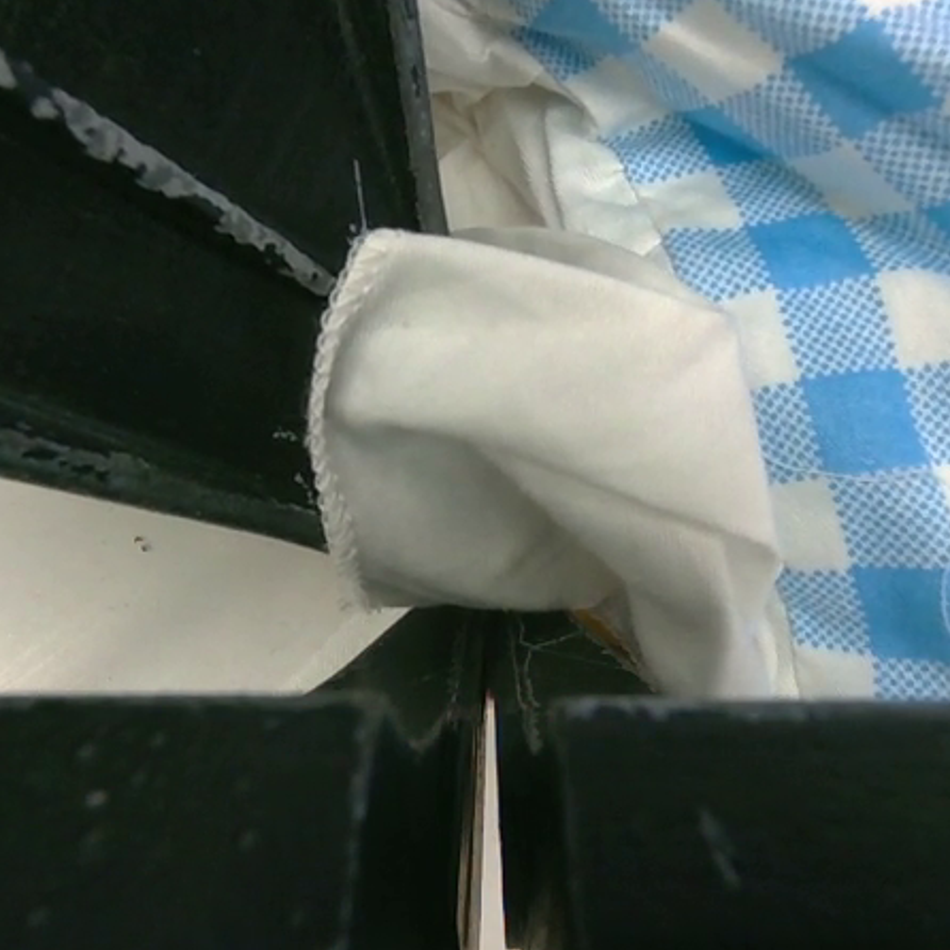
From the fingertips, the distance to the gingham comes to 0.09 metres.
